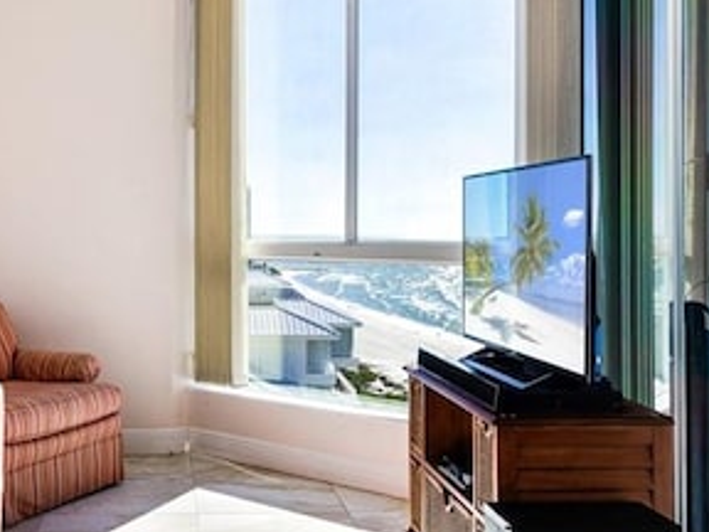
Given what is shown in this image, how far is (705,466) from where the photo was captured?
2653 millimetres

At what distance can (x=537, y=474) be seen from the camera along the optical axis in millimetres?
2372

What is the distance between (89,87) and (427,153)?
183cm

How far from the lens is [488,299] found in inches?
114

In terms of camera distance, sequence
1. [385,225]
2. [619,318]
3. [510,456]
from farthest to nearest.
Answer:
[385,225]
[619,318]
[510,456]

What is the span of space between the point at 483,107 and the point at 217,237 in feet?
5.00

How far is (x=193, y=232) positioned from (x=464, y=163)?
1495 millimetres

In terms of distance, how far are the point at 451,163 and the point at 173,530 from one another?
2019 mm

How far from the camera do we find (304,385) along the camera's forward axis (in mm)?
4262

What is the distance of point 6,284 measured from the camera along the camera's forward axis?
4089mm

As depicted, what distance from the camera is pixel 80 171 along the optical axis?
4.16m

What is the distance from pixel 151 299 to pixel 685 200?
2.66 meters

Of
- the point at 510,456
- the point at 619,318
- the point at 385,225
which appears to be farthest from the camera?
the point at 385,225

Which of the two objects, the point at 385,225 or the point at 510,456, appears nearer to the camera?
the point at 510,456

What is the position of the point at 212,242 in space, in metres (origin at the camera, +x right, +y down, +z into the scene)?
(-0.78, -0.13, 4.29)

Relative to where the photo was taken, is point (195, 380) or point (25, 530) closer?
point (25, 530)

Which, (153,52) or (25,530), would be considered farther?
(153,52)

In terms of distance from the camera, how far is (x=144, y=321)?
4.28 metres

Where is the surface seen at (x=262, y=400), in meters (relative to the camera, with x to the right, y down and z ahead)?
(-0.49, 0.70, 4.18)

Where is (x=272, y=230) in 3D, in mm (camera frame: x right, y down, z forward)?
(-451, -192, 4256)

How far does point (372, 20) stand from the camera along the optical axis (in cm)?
397

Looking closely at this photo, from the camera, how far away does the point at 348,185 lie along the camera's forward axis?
407cm

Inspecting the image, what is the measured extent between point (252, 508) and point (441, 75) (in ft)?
7.01
